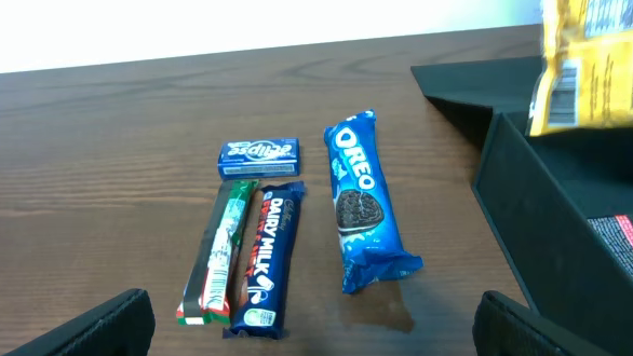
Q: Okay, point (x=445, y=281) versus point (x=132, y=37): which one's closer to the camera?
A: point (x=445, y=281)
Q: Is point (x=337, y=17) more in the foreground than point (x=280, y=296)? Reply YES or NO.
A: NO
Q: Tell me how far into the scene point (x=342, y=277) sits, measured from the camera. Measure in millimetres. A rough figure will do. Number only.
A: 260
